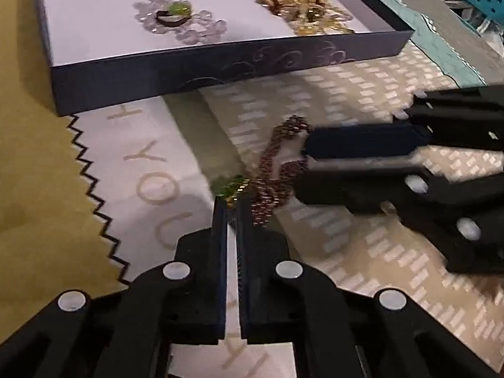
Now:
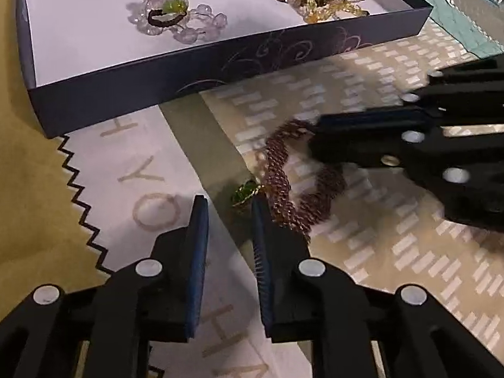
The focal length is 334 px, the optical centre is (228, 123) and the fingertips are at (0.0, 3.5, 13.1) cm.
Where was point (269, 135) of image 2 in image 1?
[260, 131]
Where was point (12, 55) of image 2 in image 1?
[24, 37]
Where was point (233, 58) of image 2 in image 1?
[230, 61]
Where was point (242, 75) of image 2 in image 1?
[237, 77]
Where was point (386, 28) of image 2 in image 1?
[369, 47]
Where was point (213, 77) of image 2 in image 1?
[211, 76]
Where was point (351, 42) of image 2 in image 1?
[337, 56]
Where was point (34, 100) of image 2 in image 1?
[52, 78]
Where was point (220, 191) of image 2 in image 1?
[216, 178]
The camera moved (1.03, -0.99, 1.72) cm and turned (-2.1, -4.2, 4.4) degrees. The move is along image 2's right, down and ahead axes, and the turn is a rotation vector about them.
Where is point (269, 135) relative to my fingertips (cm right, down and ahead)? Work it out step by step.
Same point in image 1: (260, 131)
Lens distortion: small
Corrected for the turn = (260, 131) rotated by (2.1, 4.2, -4.4) degrees = (285, 115)
Shift in y = 115 - 135 = -20 px
Pixels from centre = 115 - 123 = -8 px
Depth = (focal length × move down - pixels from centre × move ahead) / shift = (334 × (-0.99) - (-8) × 1.72) / (-20) = (-330.66 - (-13.76)) / (-20) = -316.9 / (-20) = 15.8 cm
Right of the camera = (x - centre x) × depth / focal length = (269 - 228) × 15.8 / 334 = 1.9 cm
Down from the camera = (y - centre y) × depth / focal length = (135 - 123) × 15.8 / 334 = 0.6 cm
Offset = (right, down, depth) - fingertips = (1.9, 0.6, 15.8) - (0.0, 3.5, 13.1) = (1.9, -2.9, 2.7) cm
Is that point where the fingertips would close? no
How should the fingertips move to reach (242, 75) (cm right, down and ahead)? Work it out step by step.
Same point in image 1: (237, 77)
Lens distortion: small
Corrected for the turn = (237, 77) rotated by (2.1, 4.2, -4.4) degrees = (258, 63)
Shift in x = 258 - 242 = 16 px
Pixels from centre = 258 - 228 = 30 px
Depth = (focal length × move right - pixels from centre × move ahead) / shift = (334 × 1.03 - 30 × 1.72) / 16 = (344.02 - 51.6) / 16 = 292.42 / 16 = 18.3 cm
Right of the camera = (x - centre x) × depth / focal length = (242 - 228) × 18.3 / 334 = 0.8 cm
Down from the camera = (y - centre y) × depth / focal length = (75 - 123) × 18.3 / 334 = -2.6 cm
Offset = (right, down, depth) - fingertips = (0.8, -2.6, 18.3) - (0.0, 3.5, 13.1) = (0.8, -6.1, 5.2) cm
Is that point where the fingertips would close? no
